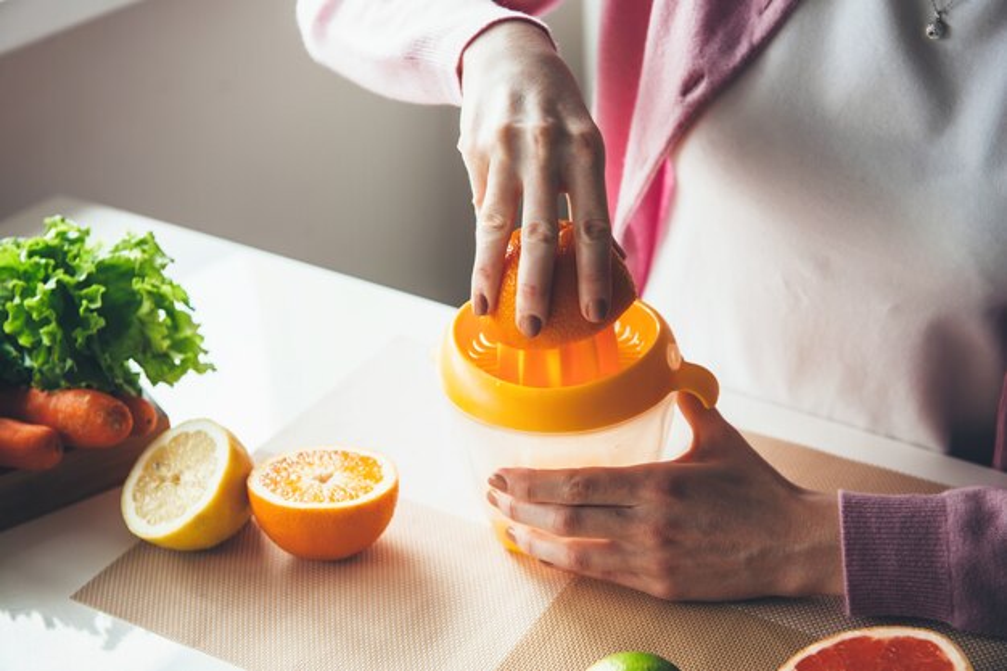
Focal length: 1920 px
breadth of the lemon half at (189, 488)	7 cm
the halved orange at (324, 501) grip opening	8 cm
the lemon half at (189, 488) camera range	102 cm
